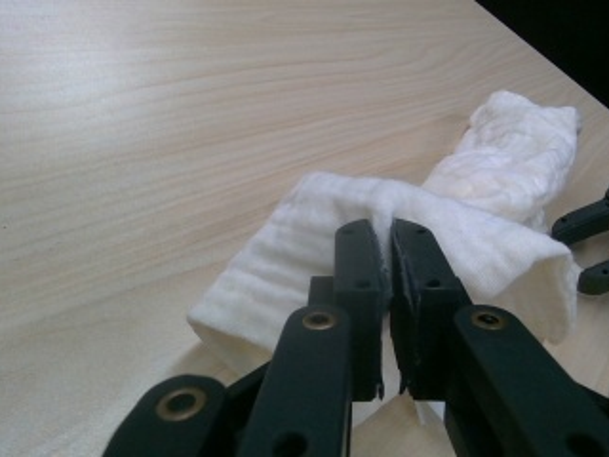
Question: Identify whichever of the spot at column 94, row 389 and the spot at column 265, row 147 lies farther from the camera.
Answer: spot at column 265, row 147

Question: Identify whichever of the spot at column 217, row 248 and the spot at column 271, row 99 lies farther from the camera.
Answer: spot at column 271, row 99

Question: Identify whichever of the spot at column 155, row 73 and the spot at column 518, row 58 lies farther from the camera.
Answer: spot at column 518, row 58

Question: What's the depth of the spot at column 170, row 248 in this frame? [mm] Number only.
Answer: 172

Question: How long would a straight line from the spot at column 265, row 147 to the spot at column 217, row 248 be? [mm] Number only.
Answer: 72

Question: I want to know how far the spot at column 94, row 389 is from the spot at column 271, row 99. [mm] Number only.
Answer: 181

